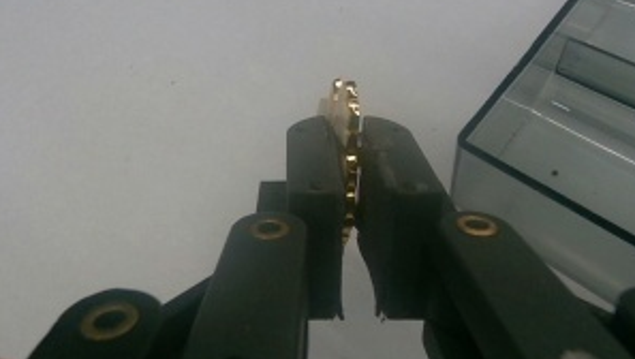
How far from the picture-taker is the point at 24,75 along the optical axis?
20.2 cm

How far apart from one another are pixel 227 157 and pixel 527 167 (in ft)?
0.329

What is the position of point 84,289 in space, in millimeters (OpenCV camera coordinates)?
(-76, 36, 152)

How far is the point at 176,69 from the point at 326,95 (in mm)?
65

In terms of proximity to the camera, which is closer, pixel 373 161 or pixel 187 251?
pixel 373 161

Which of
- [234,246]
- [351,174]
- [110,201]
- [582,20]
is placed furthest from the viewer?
[110,201]

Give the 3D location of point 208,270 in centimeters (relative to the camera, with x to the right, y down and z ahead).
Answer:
(-3.5, 2.9, 14.9)

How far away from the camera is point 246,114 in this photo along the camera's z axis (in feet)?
0.569

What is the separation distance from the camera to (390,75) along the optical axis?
171 millimetres

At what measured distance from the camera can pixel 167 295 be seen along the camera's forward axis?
0.482 feet

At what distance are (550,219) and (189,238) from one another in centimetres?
10.8

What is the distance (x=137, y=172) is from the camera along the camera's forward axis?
17.0cm

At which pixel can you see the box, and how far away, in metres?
(629, 118), 0.144 metres

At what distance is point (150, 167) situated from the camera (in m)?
0.170

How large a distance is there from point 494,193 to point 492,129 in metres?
0.024

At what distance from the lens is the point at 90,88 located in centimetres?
19.2

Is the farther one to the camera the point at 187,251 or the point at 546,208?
the point at 187,251

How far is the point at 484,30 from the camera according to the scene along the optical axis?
174 millimetres
